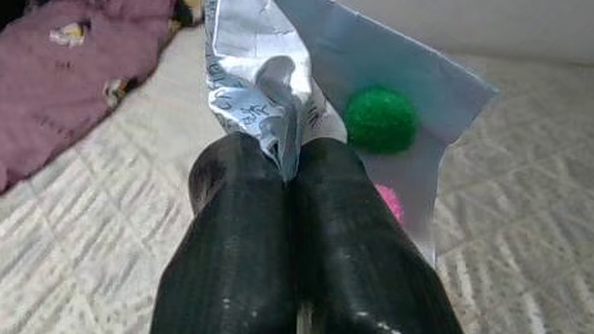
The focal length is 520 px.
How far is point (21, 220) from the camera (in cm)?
71.3
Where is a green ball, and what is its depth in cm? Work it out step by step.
Position in the image: (382, 120)
Edges: (380, 86), (380, 154)
Span in the image = 154 - 86 = 68 px
Actual span: about 1.8 cm
Distance from the camera = focal length * actual span / span in the image = 520 * 1.8 / 68 = 13.8 cm
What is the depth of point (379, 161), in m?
0.142
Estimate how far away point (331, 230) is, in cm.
6.8
